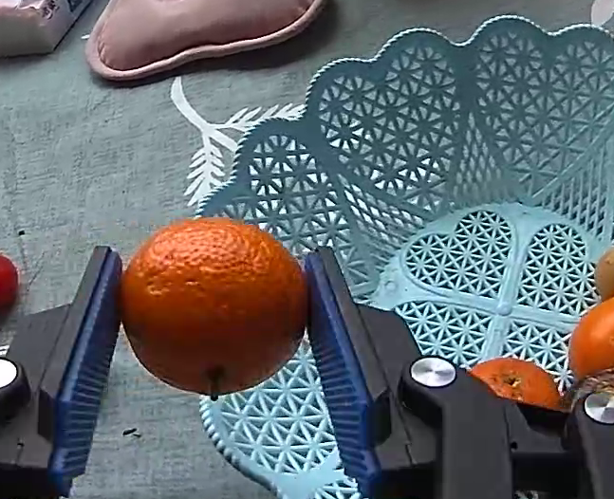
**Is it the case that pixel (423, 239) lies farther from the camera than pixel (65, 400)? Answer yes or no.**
Yes.

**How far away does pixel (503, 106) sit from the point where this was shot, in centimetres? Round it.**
24 cm.

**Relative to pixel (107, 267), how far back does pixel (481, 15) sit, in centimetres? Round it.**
21 cm.

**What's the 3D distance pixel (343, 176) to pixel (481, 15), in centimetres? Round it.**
16 cm.

